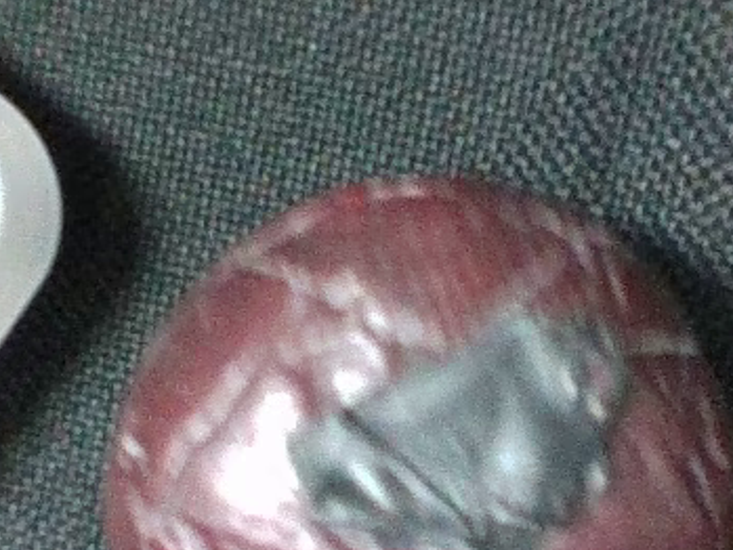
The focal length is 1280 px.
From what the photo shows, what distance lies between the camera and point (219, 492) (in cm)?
9.8

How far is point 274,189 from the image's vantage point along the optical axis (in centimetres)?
14.8

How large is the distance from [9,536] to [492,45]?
3.20 inches

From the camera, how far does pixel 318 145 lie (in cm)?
14.7

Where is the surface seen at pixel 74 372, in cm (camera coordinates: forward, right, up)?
(15.1, -3.5, -1.2)

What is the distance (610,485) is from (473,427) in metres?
0.011

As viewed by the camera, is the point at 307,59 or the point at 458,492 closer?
the point at 458,492

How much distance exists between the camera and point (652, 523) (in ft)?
0.318

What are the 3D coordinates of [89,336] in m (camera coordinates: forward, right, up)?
(0.151, -0.033, -0.007)

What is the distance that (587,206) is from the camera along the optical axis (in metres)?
0.144

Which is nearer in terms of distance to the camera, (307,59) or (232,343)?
(232,343)

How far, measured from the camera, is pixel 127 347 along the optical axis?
15.1 cm

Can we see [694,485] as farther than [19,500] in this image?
No

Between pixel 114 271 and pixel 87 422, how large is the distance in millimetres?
18

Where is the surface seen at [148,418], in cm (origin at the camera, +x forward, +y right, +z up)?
(10.4, -1.8, -1.2)

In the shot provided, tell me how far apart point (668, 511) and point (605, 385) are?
0.011m

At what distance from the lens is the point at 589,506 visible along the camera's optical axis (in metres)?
0.095

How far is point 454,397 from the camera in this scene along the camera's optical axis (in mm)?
95

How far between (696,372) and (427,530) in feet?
0.085

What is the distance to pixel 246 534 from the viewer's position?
97 mm
